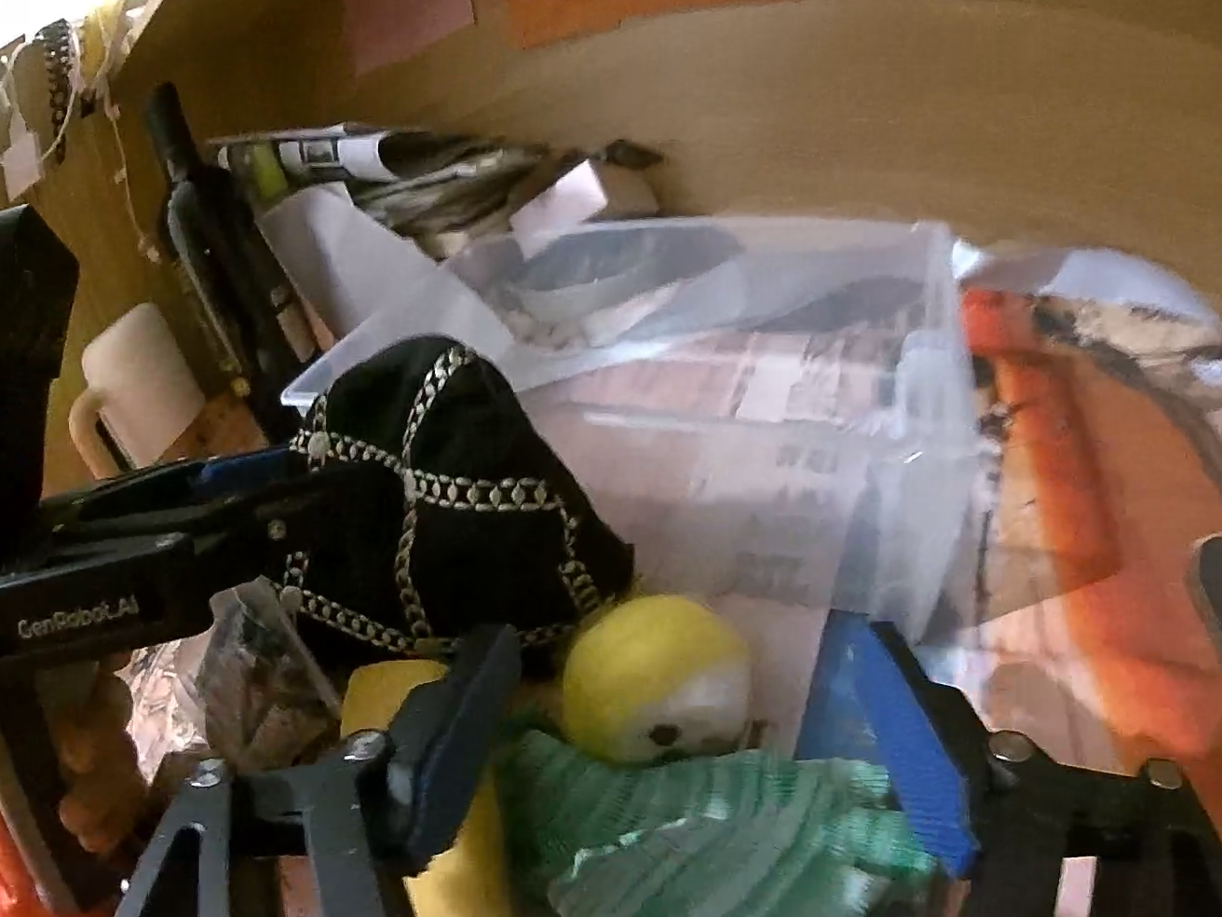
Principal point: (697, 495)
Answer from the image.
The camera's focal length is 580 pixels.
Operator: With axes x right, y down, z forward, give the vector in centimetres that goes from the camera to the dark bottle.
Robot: [-28.8, -12.0, 28.8]
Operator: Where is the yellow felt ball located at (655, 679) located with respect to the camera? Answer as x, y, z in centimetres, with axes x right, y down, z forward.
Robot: [-0.7, 4.2, 12.1]
